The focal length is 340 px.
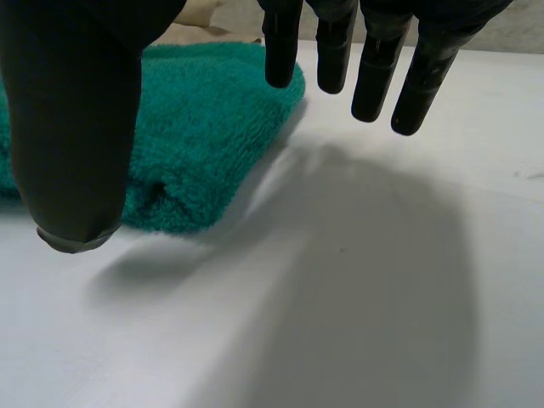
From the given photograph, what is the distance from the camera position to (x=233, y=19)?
774mm

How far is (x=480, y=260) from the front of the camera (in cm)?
11.7

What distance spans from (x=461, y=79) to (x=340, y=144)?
0.240m

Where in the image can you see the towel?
(195, 127)

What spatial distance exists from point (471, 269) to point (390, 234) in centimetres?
3.0

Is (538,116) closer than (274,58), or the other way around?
(274,58)

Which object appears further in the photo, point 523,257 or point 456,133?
point 456,133

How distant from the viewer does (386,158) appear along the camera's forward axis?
0.625 feet

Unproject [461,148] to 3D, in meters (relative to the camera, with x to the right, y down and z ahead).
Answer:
(0.116, -0.032, 0.200)

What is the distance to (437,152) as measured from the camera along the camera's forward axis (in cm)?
19.6

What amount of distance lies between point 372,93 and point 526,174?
0.102m

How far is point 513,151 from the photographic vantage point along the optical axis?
0.195 m

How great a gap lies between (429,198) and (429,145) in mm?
66

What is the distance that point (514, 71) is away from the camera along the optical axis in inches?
15.40

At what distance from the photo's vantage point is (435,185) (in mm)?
163

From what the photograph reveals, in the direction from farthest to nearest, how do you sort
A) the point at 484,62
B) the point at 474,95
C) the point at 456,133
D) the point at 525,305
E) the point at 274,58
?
the point at 484,62 → the point at 474,95 → the point at 456,133 → the point at 274,58 → the point at 525,305

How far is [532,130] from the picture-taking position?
8.83 inches

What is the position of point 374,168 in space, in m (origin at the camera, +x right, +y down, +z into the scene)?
(0.057, -0.017, 0.180)
